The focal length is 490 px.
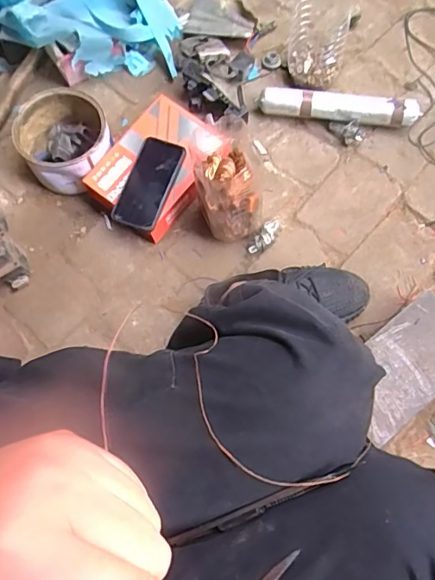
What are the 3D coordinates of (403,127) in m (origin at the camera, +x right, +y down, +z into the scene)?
(0.323, -0.282, 0.857)

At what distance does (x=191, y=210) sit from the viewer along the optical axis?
856 mm

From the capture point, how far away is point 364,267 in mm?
803

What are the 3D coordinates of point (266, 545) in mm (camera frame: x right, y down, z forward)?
(30, 155, 296)

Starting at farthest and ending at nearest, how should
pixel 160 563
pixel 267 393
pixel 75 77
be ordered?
pixel 75 77
pixel 267 393
pixel 160 563

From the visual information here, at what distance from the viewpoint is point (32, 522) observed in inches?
5.83

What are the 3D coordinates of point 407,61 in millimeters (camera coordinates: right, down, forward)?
(357, -428, 928)

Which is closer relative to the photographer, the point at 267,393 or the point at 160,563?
the point at 160,563

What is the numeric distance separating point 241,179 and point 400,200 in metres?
0.305

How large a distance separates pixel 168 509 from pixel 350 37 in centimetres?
93.1

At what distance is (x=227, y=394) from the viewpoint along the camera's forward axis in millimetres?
305

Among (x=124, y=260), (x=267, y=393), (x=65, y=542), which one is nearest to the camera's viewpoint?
(x=65, y=542)

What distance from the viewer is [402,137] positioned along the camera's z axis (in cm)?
86.7

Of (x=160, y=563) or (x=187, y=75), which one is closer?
(x=160, y=563)

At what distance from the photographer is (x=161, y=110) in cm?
84.5

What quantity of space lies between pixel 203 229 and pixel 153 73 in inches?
13.18

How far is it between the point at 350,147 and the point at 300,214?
0.160 meters

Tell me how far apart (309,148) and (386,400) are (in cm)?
46.0

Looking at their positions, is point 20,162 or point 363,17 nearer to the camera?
point 20,162

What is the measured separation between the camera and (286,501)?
0.313 m

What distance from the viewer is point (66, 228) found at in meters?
0.848

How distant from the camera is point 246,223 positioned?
78.2cm

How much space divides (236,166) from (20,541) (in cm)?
66.1
